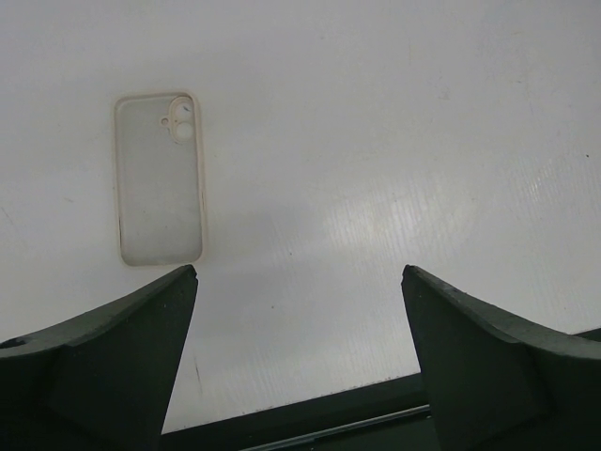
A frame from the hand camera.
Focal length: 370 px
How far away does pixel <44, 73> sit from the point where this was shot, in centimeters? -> Pixel <44, 73> sits about 32.0 cm away.
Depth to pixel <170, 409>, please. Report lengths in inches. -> Estimated at 12.5 in.
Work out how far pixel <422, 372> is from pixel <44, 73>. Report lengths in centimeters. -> 38.0 cm
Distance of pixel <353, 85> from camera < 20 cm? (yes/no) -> No.
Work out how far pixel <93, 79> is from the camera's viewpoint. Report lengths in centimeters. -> The depth is 31.9 cm.
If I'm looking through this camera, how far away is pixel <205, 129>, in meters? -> About 0.317 m.
